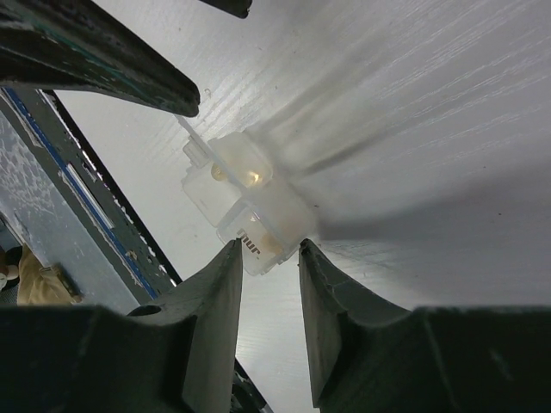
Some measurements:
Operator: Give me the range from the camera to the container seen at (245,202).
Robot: 13.4 cm.
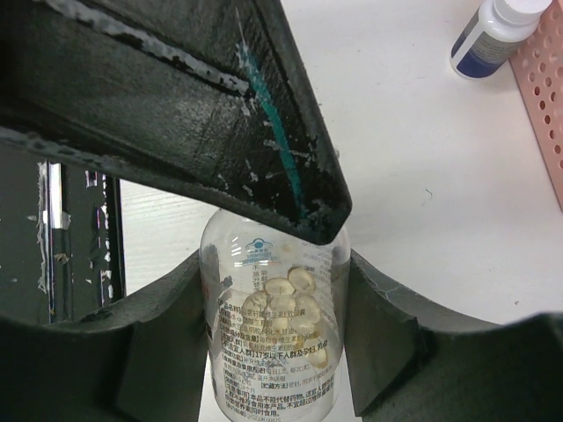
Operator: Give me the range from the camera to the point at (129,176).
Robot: 6.5 cm.
